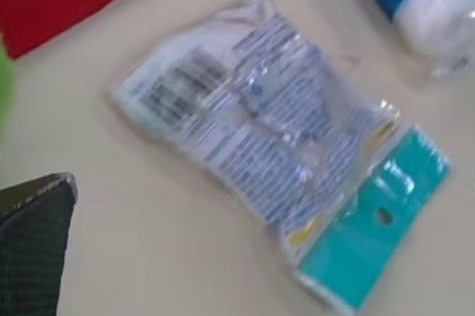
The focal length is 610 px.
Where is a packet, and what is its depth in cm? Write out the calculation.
Position in the image: (238, 91)
Endpoints: (177, 33), (398, 241)
Size in the image = √((398 − 177)² + (241 − 33)²) = 303 px
True size ≈ 9.5 cm
Distance = focal length × true size / size in the image = 610 × 9.5 / 303 = 19.1 cm
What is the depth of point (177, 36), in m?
0.199
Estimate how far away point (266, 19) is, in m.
0.217
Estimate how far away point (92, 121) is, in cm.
17.2
